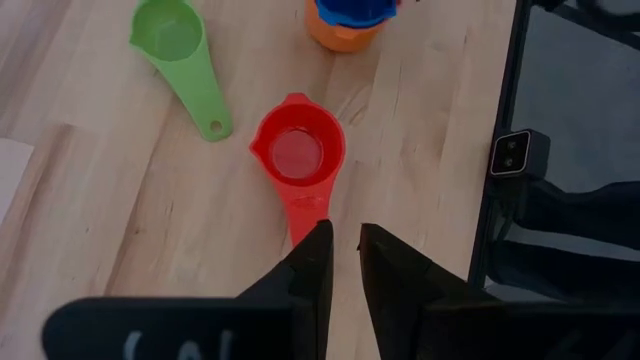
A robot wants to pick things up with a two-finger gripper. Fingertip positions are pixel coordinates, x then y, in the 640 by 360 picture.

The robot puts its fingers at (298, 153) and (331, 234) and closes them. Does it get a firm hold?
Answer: Yes

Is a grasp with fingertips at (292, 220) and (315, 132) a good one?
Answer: No

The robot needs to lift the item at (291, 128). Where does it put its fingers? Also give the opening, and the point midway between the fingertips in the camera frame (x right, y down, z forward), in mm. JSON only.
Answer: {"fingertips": [[242, 161], [337, 181]], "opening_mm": 90, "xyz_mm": [-28, -11, 299]}

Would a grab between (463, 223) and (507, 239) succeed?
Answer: No

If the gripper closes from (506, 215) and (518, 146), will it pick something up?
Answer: No

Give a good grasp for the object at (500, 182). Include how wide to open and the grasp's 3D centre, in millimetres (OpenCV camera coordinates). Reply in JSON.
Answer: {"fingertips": [[480, 176], [543, 184]], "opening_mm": 76, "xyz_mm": [200, -4, 338]}

